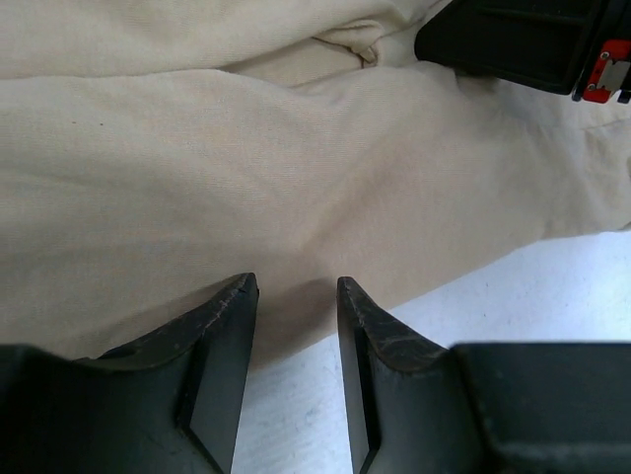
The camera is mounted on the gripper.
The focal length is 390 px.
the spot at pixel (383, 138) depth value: 0.167 metres
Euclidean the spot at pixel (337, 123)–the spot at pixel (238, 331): 0.089 metres
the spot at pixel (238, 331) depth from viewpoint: 0.121 metres
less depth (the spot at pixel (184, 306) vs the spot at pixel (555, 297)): The spot at pixel (184, 306)
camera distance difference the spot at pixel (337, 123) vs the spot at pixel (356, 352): 0.066 metres
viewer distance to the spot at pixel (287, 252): 0.153 metres
